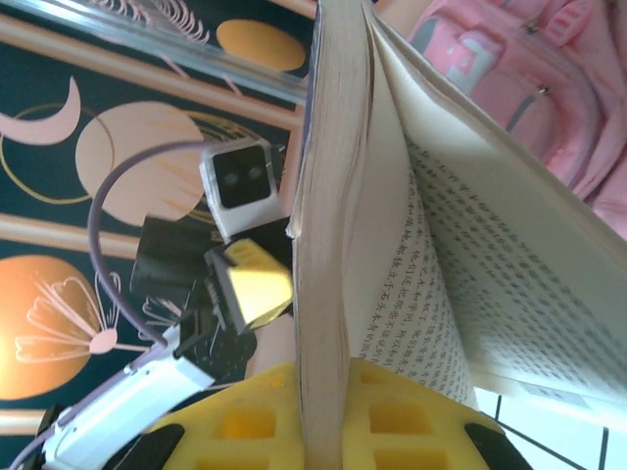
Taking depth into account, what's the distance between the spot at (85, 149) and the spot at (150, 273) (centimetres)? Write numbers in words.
Fifty-five centimetres.
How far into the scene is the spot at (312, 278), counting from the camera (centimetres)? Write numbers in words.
Seven centimetres.
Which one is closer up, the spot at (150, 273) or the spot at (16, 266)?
The spot at (150, 273).
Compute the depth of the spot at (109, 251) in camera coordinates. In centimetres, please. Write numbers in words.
Seventy-six centimetres.
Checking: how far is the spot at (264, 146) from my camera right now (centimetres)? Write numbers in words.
Twenty-seven centimetres.
